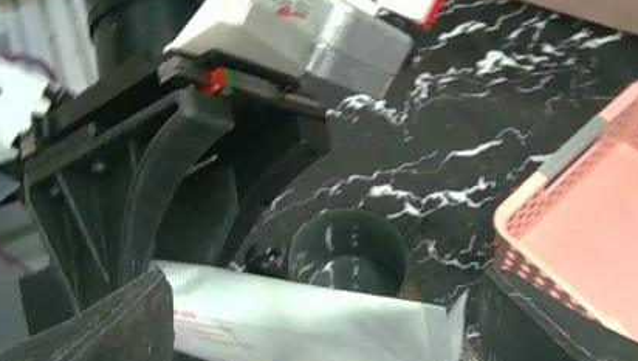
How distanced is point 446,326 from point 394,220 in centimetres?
41.8

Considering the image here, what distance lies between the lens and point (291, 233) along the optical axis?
61.7 centimetres

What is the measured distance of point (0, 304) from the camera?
602 mm

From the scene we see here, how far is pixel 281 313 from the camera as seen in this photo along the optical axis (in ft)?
0.742

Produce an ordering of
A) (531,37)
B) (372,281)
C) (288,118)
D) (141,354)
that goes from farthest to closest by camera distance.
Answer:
(531,37), (372,281), (288,118), (141,354)

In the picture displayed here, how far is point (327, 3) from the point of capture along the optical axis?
206mm

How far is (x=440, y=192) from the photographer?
24.66 inches

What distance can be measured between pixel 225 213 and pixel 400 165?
0.384m

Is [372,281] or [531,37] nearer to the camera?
[372,281]

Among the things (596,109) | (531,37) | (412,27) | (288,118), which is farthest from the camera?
(531,37)

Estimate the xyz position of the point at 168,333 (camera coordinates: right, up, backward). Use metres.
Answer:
(-0.032, -0.032, -0.141)

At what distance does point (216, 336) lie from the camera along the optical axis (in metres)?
0.238

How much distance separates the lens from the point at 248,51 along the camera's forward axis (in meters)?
0.237

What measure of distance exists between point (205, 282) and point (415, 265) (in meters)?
0.368

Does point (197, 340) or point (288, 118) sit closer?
point (197, 340)

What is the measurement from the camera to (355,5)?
20.7cm

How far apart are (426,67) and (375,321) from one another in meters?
0.526

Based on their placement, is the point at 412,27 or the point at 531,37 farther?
the point at 531,37

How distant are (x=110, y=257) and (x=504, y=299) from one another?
176mm

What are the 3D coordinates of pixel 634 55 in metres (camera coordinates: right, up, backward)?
(0.329, 0.131, -0.692)

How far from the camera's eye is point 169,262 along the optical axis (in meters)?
0.277

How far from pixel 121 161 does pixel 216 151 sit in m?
0.043

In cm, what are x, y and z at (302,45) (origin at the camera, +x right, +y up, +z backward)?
(-0.5, 4.2, -20.9)
